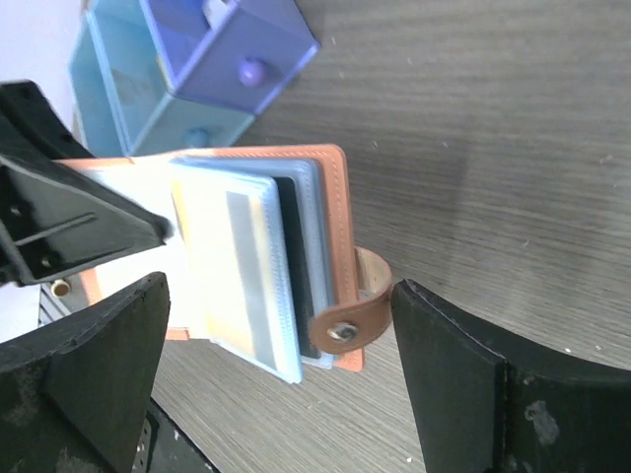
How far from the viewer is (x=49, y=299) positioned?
2.181 ft

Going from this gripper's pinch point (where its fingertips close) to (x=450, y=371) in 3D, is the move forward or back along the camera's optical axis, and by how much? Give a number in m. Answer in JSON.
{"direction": "back", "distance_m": 0.053}

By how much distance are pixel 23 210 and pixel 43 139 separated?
37 mm

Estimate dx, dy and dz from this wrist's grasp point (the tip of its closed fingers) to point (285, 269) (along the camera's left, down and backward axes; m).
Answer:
(-0.001, -0.005, -0.010)

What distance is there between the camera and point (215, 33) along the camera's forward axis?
0.243m

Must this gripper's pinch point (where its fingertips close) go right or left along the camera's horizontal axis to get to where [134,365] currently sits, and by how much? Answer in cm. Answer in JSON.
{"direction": "left", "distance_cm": 3.5}

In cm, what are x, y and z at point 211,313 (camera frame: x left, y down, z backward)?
(5.0, 3.7, -20.1)

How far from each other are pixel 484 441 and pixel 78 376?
0.258ft

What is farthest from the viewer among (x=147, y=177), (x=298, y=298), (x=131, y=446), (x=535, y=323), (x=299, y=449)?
(x=299, y=449)

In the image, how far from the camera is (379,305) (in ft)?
0.476

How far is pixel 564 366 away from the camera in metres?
0.076

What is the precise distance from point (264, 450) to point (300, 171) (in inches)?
10.58

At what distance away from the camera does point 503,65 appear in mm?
214

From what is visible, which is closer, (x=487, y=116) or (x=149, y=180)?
(x=149, y=180)

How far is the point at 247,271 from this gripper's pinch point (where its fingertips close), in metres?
0.028

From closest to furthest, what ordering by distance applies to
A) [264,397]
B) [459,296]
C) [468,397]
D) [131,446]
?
[468,397] → [131,446] → [459,296] → [264,397]

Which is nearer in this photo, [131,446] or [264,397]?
[131,446]

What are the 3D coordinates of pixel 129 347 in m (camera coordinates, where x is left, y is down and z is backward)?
(0.048, 0.028, -0.106)

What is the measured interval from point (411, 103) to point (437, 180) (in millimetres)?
47

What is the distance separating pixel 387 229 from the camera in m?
0.258

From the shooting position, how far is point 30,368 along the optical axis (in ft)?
0.219

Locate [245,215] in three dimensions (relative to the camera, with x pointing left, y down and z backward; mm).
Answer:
(26, -8, -160)

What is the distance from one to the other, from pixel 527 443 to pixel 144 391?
9.7 cm

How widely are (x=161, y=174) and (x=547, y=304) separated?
0.609ft

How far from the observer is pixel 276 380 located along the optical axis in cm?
32.2

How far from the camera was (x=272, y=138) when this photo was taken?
0.321 m

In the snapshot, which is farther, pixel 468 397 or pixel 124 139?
pixel 124 139
